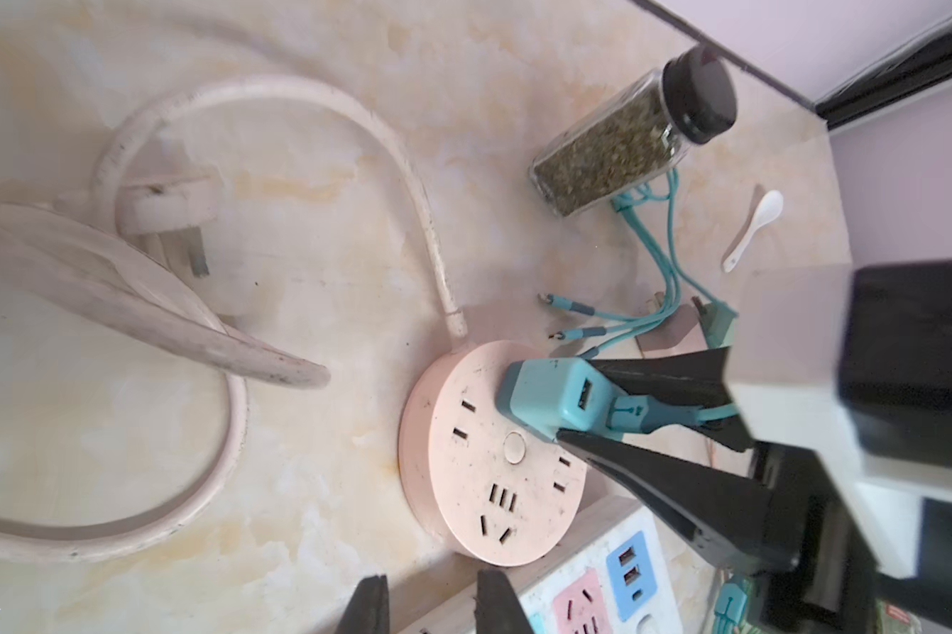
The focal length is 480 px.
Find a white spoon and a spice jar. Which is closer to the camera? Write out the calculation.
White spoon: at (769, 206), depth ≈ 46.7 cm
Spice jar: at (674, 109), depth ≈ 23.2 cm
Depths: 23.2 < 46.7
Closer to the camera: spice jar
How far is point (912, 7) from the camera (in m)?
0.520
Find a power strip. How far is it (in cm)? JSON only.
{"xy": [594, 593], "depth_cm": 24.3}
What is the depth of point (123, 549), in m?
0.168
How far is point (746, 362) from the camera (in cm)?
10.6
